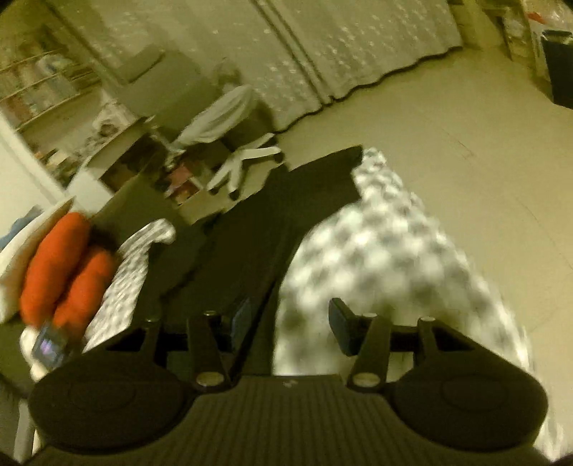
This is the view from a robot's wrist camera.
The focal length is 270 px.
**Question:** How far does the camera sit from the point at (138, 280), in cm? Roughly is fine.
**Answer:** 47 centimeters

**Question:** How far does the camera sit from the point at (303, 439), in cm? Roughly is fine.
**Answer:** 4 centimeters

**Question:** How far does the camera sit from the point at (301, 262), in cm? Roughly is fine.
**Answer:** 25 centimeters

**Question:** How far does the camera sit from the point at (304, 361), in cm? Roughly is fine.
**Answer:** 18 centimeters

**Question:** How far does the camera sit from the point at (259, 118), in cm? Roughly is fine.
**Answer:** 169 centimeters

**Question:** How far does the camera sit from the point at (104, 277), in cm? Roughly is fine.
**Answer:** 57 centimeters

